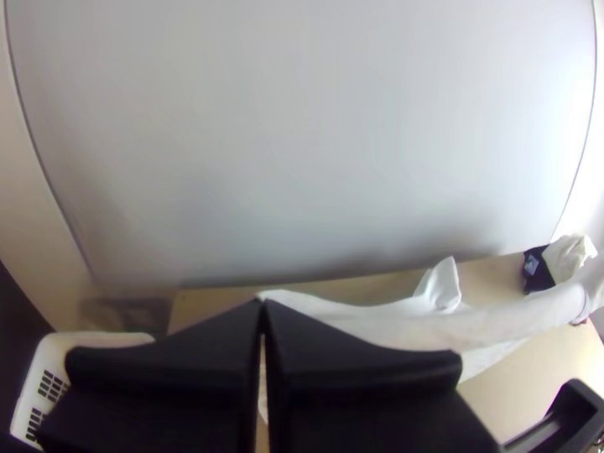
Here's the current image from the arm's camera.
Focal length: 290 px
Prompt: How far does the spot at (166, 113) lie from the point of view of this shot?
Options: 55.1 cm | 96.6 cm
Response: 55.1 cm

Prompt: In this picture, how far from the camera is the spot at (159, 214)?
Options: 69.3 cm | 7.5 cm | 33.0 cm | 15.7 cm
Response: 69.3 cm

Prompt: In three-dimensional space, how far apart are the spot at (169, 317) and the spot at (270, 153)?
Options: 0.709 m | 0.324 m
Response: 0.709 m

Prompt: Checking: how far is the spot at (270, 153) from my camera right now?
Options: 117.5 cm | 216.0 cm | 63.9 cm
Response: 63.9 cm

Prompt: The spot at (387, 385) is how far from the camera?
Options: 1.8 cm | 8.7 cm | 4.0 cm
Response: 4.0 cm

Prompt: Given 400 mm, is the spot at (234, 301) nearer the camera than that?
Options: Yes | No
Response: No

